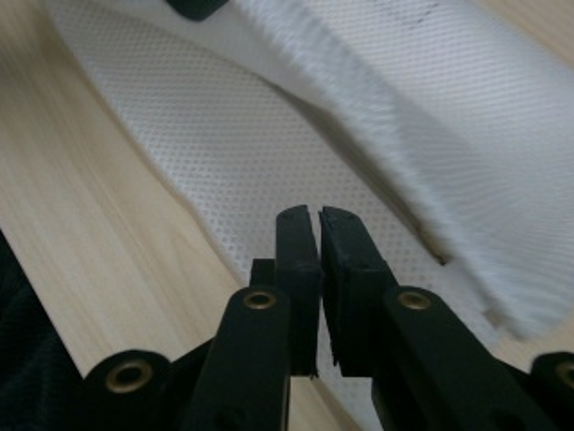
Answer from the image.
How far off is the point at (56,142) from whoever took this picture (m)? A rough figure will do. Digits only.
0.21
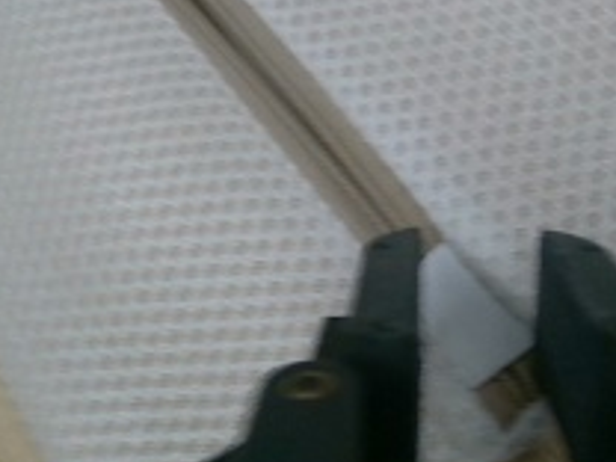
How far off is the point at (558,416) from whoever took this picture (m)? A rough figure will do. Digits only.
0.08
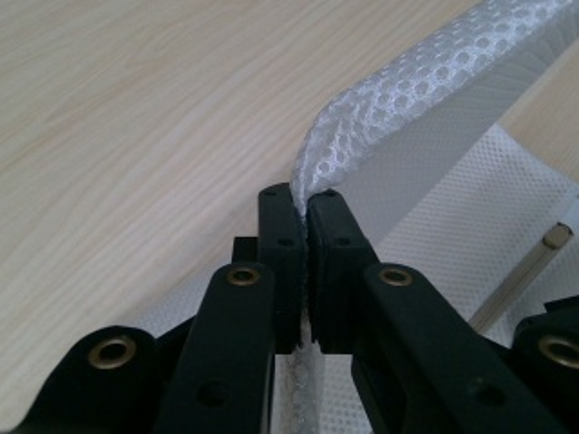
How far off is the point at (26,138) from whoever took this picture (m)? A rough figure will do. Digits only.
0.27
